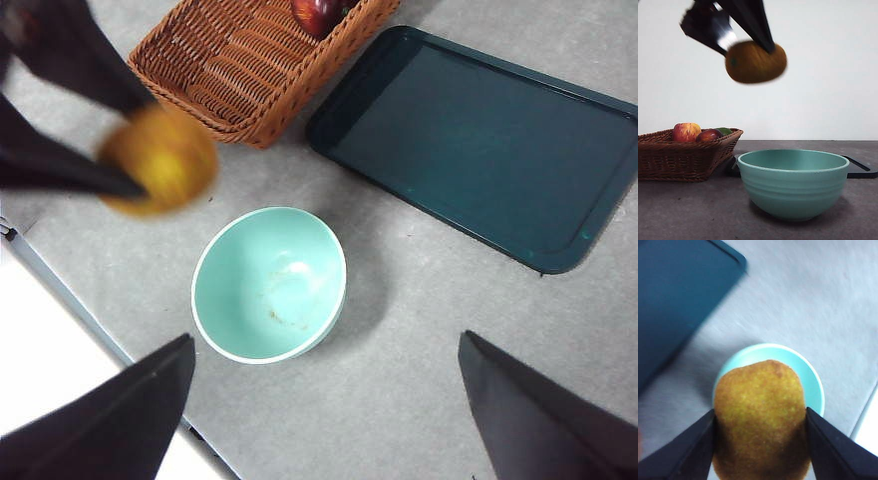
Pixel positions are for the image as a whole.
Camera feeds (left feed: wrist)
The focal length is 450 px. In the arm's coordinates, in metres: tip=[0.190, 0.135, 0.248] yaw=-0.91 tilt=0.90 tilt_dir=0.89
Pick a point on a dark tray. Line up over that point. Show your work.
Dark tray: at (479, 140)
Where the gripper would land: (415, 430)
Offset right in the picture ≈ 0.076 m
Offset up in the picture ≈ 0.230 m
Picture right, in the arm's axes = (cos(yaw), sin(yaw)) = (cos(-0.91), sin(-0.91)) = (0.614, -0.790)
Picture up, in the arm's axes = (-sin(yaw), cos(yaw)) = (0.790, 0.614)
Move = offset right × picture right + offset up × picture up = 0.076 × (0.614, -0.790) + 0.230 × (0.790, 0.614) = (0.228, 0.081) m
Target = tip + move = (0.190, 0.135) + (0.228, 0.081) = (0.418, 0.216) m
Distance to move = √(0.228² + 0.081²) = 0.242 m
Lined up to begin with (within 0.02 m)? 0.242 ≥ 0.02, so no
